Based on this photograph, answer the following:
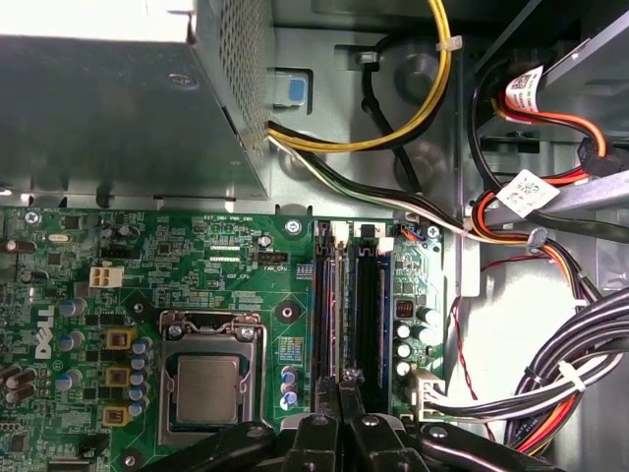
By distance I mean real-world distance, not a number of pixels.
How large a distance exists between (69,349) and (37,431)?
43 millimetres

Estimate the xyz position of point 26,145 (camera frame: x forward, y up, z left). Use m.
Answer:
(0.119, 0.030, 0.089)

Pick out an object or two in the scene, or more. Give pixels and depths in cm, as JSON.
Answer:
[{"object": "processor socket", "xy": [208, 379], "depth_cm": 18.9}, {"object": "green motherboard", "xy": [236, 265], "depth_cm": 19.9}]

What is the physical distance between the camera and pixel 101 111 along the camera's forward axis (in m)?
0.090

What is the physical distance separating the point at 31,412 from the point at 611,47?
11.22 inches

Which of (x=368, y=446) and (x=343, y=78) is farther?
(x=343, y=78)

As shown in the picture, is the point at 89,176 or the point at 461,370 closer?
the point at 89,176

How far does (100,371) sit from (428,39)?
0.818 ft

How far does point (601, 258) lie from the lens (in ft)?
0.530

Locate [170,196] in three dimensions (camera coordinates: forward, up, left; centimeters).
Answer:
(20.4, 2.4, 7.5)

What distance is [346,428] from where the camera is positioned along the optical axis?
0.342 ft

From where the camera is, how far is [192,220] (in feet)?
0.657

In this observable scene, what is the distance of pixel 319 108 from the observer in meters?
0.217

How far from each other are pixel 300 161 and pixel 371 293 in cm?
8.1

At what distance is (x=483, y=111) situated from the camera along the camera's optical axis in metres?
0.193

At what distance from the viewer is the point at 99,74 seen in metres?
0.071

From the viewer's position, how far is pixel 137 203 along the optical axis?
0.675 feet

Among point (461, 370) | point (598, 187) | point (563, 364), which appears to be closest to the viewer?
point (598, 187)
